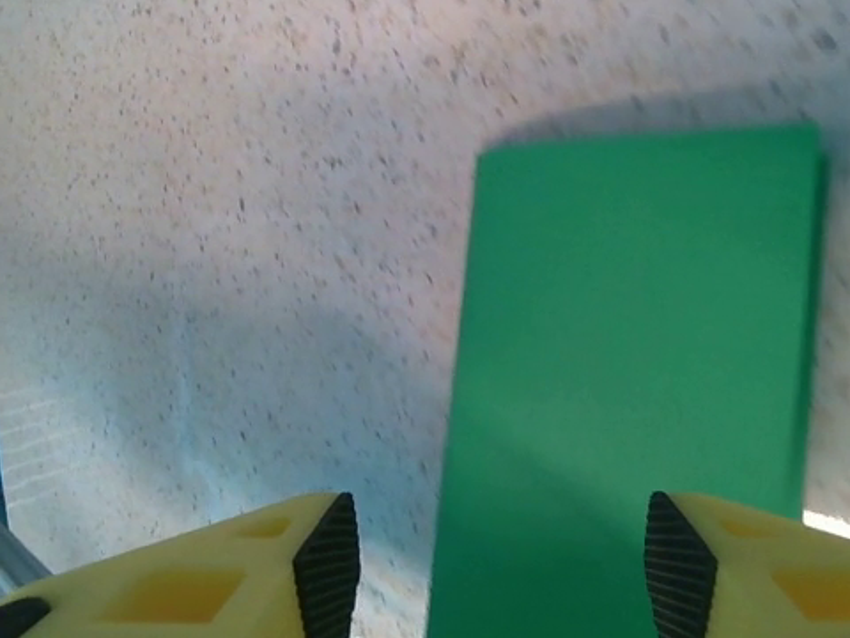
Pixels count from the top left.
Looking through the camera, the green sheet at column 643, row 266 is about 16.4 centimeters away.
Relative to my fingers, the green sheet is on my right.
